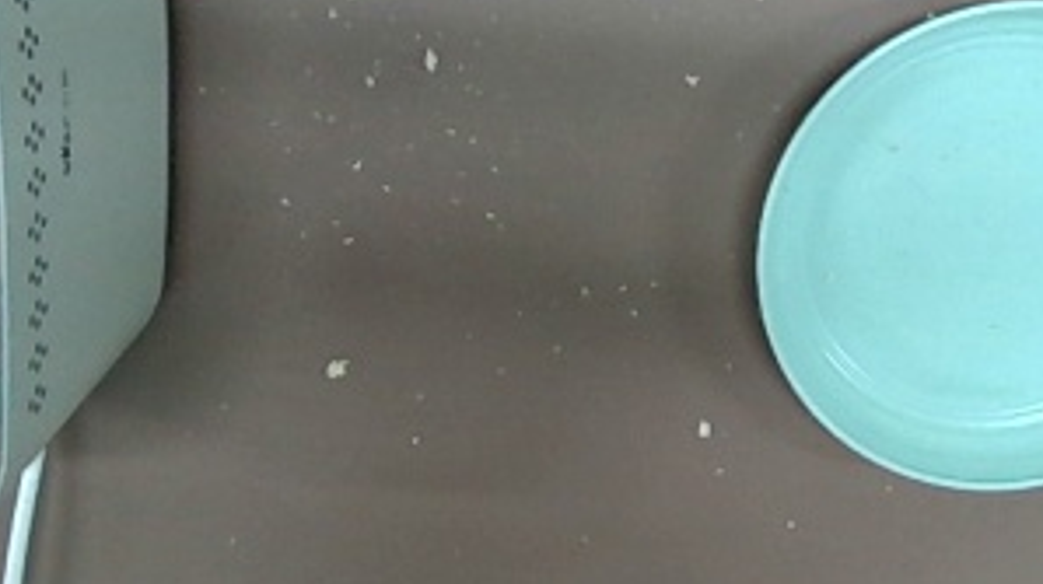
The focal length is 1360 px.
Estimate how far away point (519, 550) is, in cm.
57.0
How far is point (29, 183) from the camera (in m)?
0.371
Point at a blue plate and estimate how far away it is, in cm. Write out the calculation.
Pixel: (1009, 236)
Opposite edges: (1011, 5), (1011, 487)
Apparent span = 487 - 5 = 482 px
Actual span ≈ 19.8 cm
Distance from the camera = focal length · actual span / apparent span = 1360 · 19.8 / 482 = 55.9 cm
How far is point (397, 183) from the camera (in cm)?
53.2
